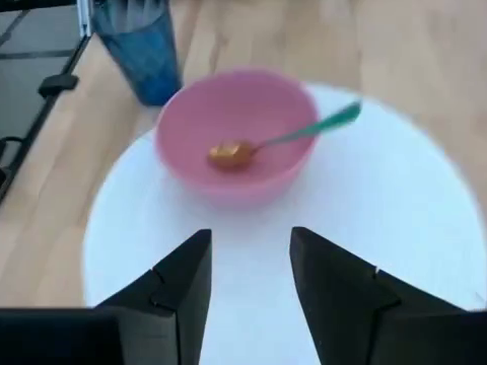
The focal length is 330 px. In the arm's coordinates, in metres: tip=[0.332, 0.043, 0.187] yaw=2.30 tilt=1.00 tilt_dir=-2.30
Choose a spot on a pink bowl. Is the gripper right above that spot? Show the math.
Pink bowl: at (248, 104)
Going straight down, the gripper lands at: (272, 347)
Offset right in the picture ≈ -0.002 m
Offset up in the picture ≈ 0.226 m
Picture right, in the arm's axes = (cos(yaw), sin(yaw)) = (cos(2.30), sin(2.30)) = (-0.666, 0.746)
Picture up, in the arm's axes = (-sin(yaw), cos(yaw)) = (-0.746, -0.666)
Move = offset right × picture right + offset up × picture up = -0.002 × (-0.666, 0.746) + 0.226 × (-0.746, -0.666) = (-0.167, -0.152) m
Target = tip + move = (0.332, 0.043) + (-0.167, -0.152) = (0.165, -0.109) m
Length of the move = √((-0.167)² + (-0.152)²) = 0.226 m
Lined up (within 0.02 m)? 0.226 ≥ 0.02, so no
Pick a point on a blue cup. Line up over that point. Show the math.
Blue cup: at (123, 19)
Going straight down, the gripper lands at: (272, 347)
Offset right in the picture ≈ -0.141 m
Offset up in the picture ≈ 0.345 m
Picture right, in the arm's axes = (cos(yaw), sin(yaw)) = (cos(2.30), sin(2.30)) = (-0.666, 0.746)
Picture up, in the arm's axes = (-sin(yaw), cos(yaw)) = (-0.746, -0.666)
Move = offset right × picture right + offset up × picture up = -0.141 × (-0.666, 0.746) + 0.345 × (-0.746, -0.666) = (-0.163, -0.335) m
Target = tip + move = (0.332, 0.043) + (-0.163, -0.335) = (0.169, -0.292) m
Length of the move = √((-0.163)² + (-0.335)²) = 0.373 m
Lined up to begin with (within 0.02 m)? 0.373 ≥ 0.02, so no
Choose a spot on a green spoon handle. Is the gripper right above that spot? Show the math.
Green spoon handle: at (349, 113)
Going straight down, the gripper lands at: (272, 347)
Offset right in the picture ≈ 0.076 m
Offset up in the picture ≈ 0.144 m
Picture right, in the arm's axes = (cos(yaw), sin(yaw)) = (cos(2.30), sin(2.30)) = (-0.666, 0.746)
Picture up, in the arm's axes = (-sin(yaw), cos(yaw)) = (-0.746, -0.666)
Move = offset right × picture right + offset up × picture up = 0.076 × (-0.666, 0.746) + 0.144 × (-0.746, -0.666) = (-0.158, -0.039) m
Target = tip + move = (0.332, 0.043) + (-0.158, -0.039) = (0.174, 0.004) m
Length of the move = √((-0.158)² + (-0.039)²) = 0.163 m
Lined up (within 0.02 m)? 0.163 ≥ 0.02, so no
